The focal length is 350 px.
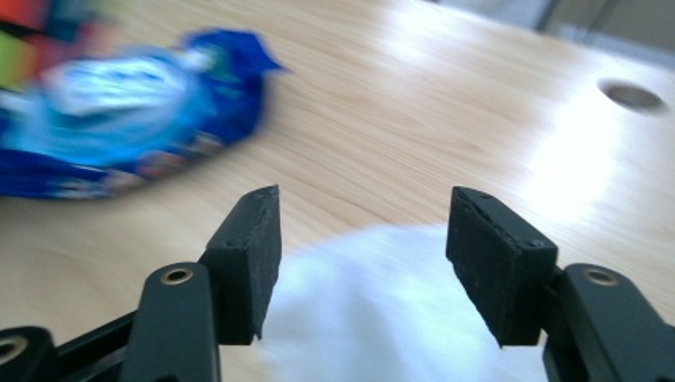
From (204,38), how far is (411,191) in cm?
19.9

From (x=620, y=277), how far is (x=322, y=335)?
11.4cm

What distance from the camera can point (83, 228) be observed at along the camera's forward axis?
0.181 metres

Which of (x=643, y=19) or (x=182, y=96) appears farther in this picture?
(x=643, y=19)

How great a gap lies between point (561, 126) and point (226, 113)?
24.9cm

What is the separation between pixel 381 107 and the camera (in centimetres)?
27.1

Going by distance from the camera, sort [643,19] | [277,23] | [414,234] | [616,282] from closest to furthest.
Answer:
[616,282]
[414,234]
[277,23]
[643,19]

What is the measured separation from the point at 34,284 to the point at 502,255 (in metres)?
0.197

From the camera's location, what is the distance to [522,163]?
0.235 m

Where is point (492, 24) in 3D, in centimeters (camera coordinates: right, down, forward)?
(18.2, -19.4, 39.7)

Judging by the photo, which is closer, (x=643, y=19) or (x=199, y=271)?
(x=199, y=271)

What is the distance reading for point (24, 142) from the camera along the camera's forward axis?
20.0cm

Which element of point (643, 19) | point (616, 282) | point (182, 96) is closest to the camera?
point (616, 282)

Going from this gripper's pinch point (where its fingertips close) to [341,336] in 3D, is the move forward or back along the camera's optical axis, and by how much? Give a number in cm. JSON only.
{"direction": "forward", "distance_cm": 3.8}

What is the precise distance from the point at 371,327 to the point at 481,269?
0.081 m

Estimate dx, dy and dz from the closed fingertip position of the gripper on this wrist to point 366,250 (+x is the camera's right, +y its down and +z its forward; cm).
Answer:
(0.7, 2.2, 6.9)

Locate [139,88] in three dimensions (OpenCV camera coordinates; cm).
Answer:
(-12.6, -6.7, 22.0)

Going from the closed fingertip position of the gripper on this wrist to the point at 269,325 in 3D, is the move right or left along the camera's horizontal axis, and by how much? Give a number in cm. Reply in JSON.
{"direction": "left", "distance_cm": 3.8}

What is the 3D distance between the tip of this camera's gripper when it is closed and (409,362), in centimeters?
7.4

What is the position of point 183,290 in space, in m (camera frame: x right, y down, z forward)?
(-0.027, 0.017, 0.061)

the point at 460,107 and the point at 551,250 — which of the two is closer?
the point at 551,250

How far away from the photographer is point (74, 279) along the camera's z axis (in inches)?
6.36

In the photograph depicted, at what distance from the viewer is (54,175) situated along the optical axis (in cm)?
17.9

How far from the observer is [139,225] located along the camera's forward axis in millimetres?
184

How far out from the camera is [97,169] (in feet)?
0.596

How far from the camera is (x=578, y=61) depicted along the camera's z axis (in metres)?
0.346

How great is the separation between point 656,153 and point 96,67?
39.1 cm
